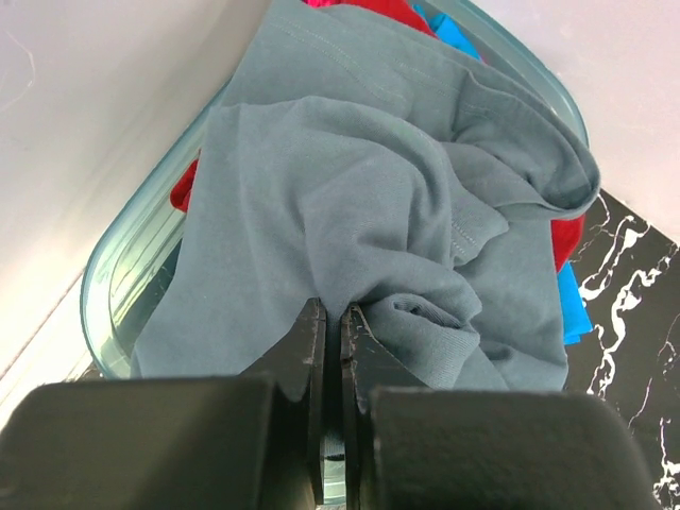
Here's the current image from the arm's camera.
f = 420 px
Answer this for the image: the bright blue t-shirt @ x=575, y=311 closer to the camera than the point at x=512, y=64? Answer in JSON.
Answer: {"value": true}
Give me the depth of the point at x=137, y=219. Use cm. Answer in JSON.
Answer: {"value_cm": 26.7}
Quick sanity check: the teal plastic basket @ x=112, y=288 more than 50 cm out from the camera? Answer in JSON.
Answer: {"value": false}
